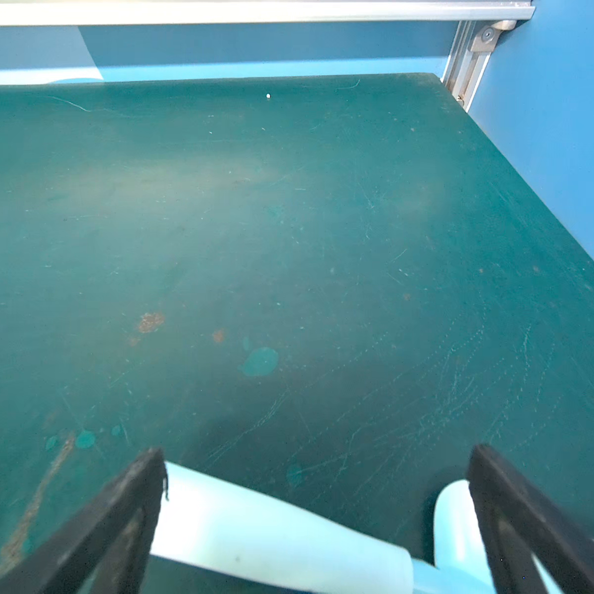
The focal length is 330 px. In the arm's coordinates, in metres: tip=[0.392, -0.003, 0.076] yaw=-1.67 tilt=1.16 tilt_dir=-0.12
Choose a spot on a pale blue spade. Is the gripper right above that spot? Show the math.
Pale blue spade: pixel (276, 534)
Going straight down, the gripper lands at: (302, 496)
Error right in the picture ≈ -0.010 m
Error up in the picture ≈ -0.013 m
Picture right, in the arm's axes = (cos(yaw), sin(yaw)) = (cos(-1.67), sin(-1.67)) = (-0.099, -0.995)
Picture up, in the arm's axes = (-sin(yaw), cos(yaw)) = (0.995, -0.099)
Move = error right * picture right + error up * picture up = -0.010 * (-0.099, -0.995) + (-0.013) * (0.995, -0.099) = (-0.012, 0.011) m
Goal = tip + move = (0.392, -0.003) + (-0.012, 0.011) = (0.380, 0.008) m
Length of the move = sqrt((-0.012)^2 + 0.011^2) = 0.016 m
Lined up (within 0.02 m)? 0.016 < 0.02, so yes
